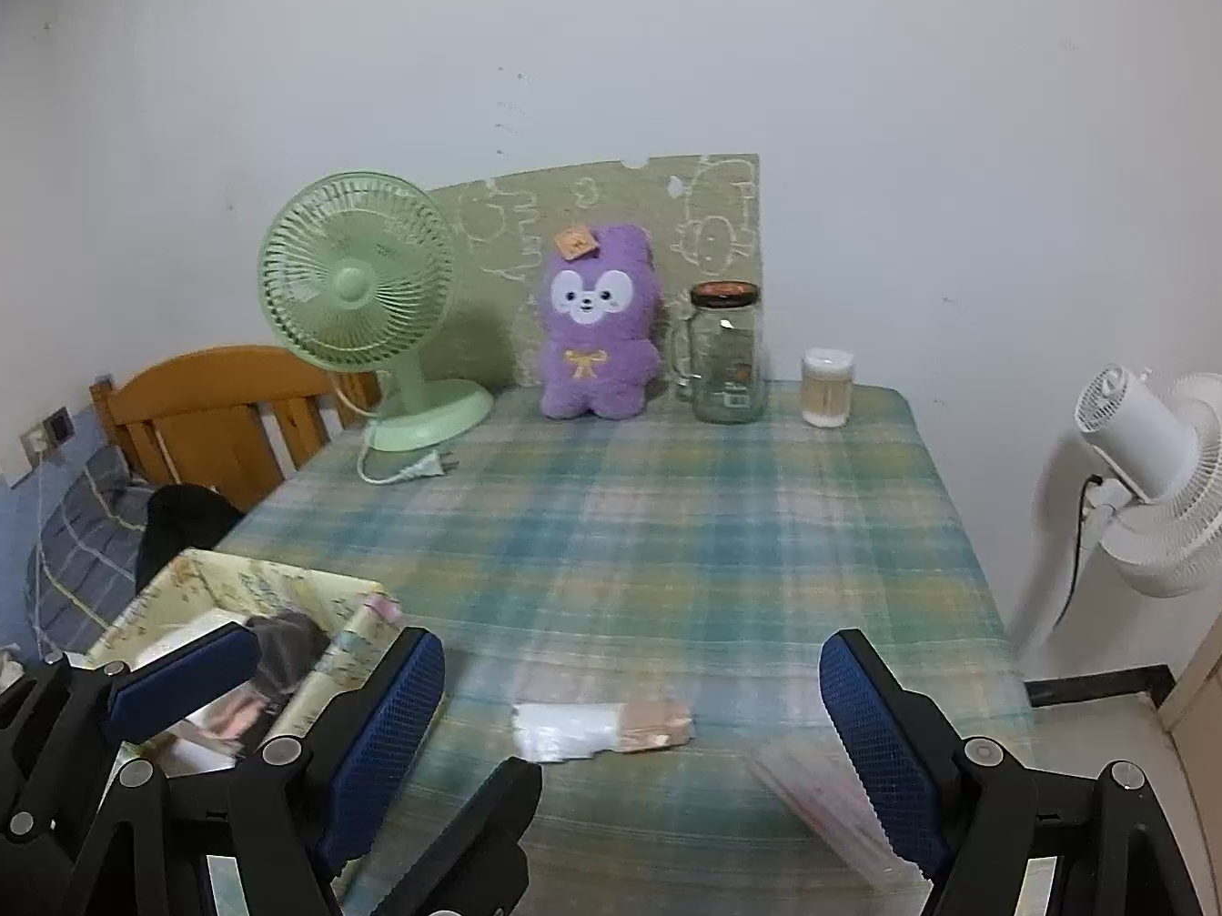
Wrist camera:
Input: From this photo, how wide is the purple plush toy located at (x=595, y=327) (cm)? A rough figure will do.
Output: 13
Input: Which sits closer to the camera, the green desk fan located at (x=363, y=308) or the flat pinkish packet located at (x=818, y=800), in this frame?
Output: flat pinkish packet
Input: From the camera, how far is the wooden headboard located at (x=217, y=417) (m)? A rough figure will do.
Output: 0.86
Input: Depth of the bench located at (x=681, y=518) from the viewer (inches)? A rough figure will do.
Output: 18
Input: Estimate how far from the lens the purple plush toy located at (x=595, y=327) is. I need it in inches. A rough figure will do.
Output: 23
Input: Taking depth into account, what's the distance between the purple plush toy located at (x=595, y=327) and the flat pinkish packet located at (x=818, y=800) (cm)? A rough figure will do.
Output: 49
